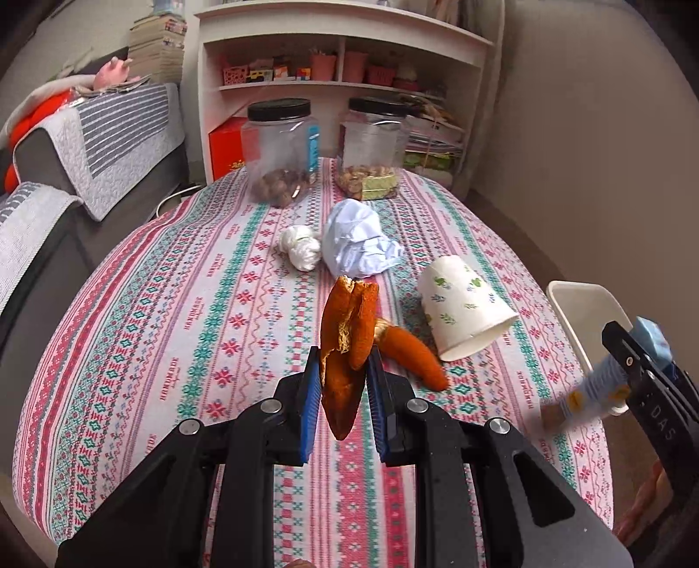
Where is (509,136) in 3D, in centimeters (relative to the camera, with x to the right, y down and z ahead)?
(62.6, -57.8, 75.9)

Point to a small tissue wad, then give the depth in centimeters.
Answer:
[302, 247], 25.7 centimeters

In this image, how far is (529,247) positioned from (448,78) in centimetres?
79.7

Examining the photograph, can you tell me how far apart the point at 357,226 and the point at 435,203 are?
247 mm

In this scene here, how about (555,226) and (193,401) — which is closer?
(193,401)

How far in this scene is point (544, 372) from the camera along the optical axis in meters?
0.21

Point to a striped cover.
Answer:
(101,144)

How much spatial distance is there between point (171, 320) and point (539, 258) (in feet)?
3.16

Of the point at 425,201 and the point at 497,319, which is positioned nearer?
the point at 497,319

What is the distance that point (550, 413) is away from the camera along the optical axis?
17.2cm

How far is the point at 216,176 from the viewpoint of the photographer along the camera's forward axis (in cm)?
82.9

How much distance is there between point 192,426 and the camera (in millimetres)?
61

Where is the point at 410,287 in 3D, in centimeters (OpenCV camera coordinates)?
(6.9, -0.2, 27.7)

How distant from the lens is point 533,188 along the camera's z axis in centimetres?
70.8

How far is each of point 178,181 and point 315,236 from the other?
1.03m

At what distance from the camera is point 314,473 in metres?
0.14

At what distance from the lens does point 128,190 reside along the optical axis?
558 millimetres

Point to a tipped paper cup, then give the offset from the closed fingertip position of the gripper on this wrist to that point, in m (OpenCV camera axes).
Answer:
(465, 308), offset (0.096, -0.019, 0.066)

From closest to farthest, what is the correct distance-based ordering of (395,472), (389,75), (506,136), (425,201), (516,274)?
(395,472) → (516,274) → (425,201) → (506,136) → (389,75)

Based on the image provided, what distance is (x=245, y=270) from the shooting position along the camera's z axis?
0.893 feet
